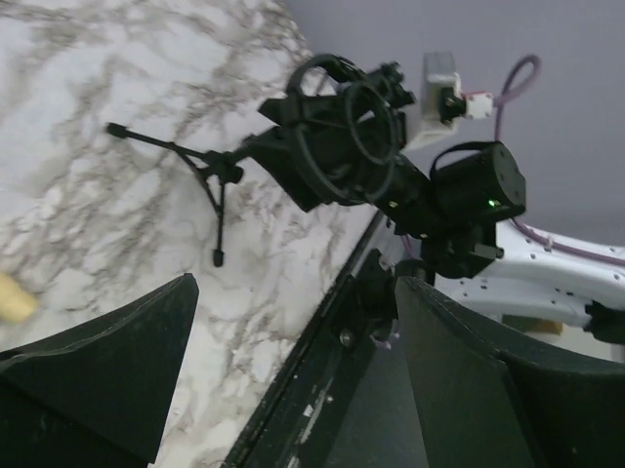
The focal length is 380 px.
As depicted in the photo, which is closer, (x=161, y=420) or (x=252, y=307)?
(x=161, y=420)

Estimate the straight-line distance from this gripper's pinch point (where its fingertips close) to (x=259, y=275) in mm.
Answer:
382

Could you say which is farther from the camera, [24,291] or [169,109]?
[169,109]

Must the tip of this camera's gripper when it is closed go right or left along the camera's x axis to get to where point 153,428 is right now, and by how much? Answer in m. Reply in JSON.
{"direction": "left", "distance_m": 0.040}

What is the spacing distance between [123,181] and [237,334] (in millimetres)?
225

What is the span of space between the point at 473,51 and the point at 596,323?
449mm

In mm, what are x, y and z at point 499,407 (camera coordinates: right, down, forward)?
(34, 31, 70)

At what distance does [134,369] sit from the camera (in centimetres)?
9.7

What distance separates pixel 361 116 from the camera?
9.81 inches

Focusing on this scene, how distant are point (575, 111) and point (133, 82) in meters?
0.654

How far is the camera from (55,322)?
0.346 metres

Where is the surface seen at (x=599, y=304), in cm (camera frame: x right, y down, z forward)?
(34.1, 7.9, 45.4)

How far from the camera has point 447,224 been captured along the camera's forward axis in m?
0.373

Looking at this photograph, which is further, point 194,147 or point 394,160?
point 194,147

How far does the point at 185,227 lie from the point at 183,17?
289mm

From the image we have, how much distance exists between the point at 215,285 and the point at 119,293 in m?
0.113

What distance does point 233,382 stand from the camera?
46.7 centimetres

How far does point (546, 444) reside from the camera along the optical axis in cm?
6.1

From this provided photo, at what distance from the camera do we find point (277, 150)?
0.774 feet

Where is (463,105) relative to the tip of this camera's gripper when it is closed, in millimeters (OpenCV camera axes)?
(120, -121, 143)

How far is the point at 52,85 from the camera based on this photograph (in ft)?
1.243

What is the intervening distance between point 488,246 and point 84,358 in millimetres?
397

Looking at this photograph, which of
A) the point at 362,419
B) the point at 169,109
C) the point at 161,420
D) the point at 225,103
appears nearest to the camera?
the point at 161,420

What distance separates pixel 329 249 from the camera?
639mm

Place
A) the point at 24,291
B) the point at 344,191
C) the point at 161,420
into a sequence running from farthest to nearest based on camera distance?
the point at 24,291
the point at 344,191
the point at 161,420

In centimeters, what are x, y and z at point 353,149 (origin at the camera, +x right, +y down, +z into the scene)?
(2.2, -5.1, 21.9)

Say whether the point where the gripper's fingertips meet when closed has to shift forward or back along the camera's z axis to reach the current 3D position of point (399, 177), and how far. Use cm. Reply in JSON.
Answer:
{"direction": "forward", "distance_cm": 20.1}
